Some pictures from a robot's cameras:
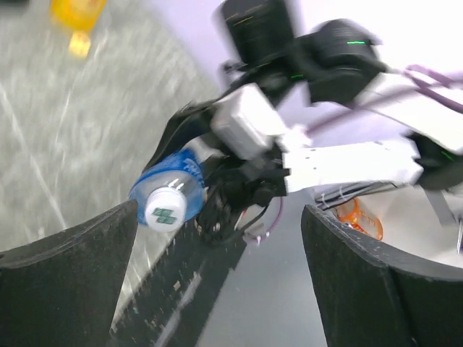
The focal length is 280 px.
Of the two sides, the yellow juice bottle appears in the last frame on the left.
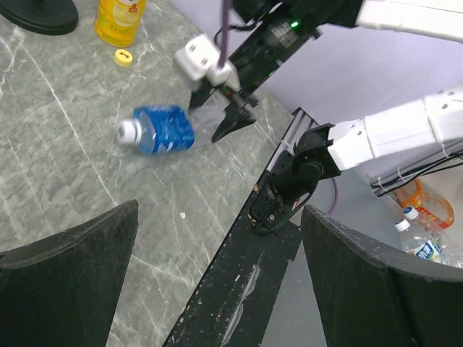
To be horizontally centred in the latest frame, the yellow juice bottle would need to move right.
